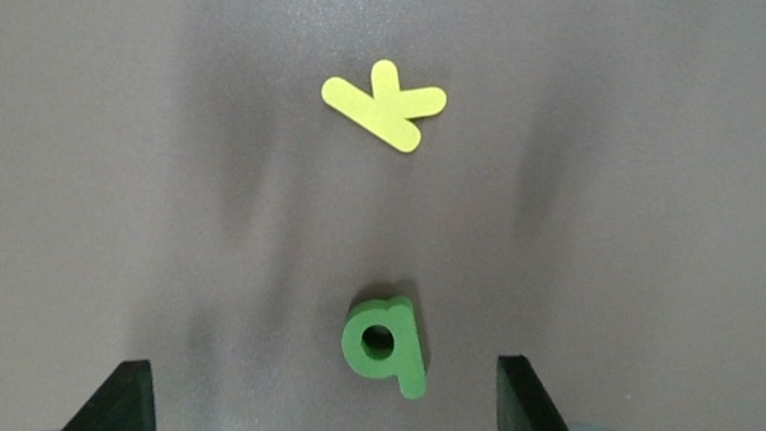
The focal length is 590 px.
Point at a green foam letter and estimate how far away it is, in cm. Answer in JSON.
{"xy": [380, 336], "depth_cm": 19.1}
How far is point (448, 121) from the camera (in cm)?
18.2
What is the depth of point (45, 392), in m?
0.195
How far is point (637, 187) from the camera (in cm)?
18.4
